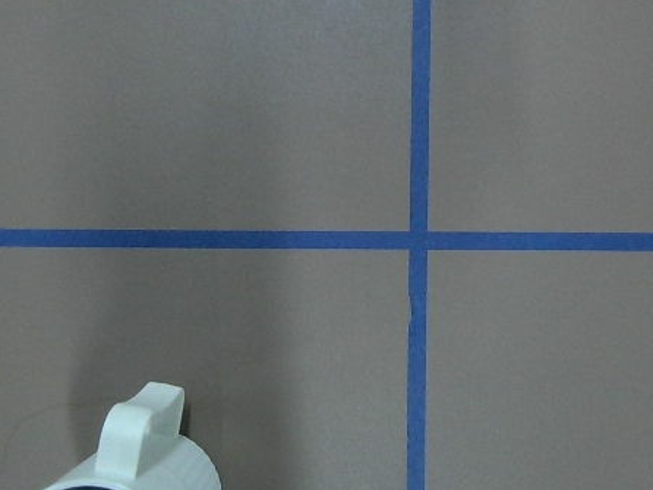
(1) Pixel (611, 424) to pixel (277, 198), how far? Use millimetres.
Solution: 219mm.
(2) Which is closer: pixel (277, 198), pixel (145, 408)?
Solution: Pixel (145, 408).
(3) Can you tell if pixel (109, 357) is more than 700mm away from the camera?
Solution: No.
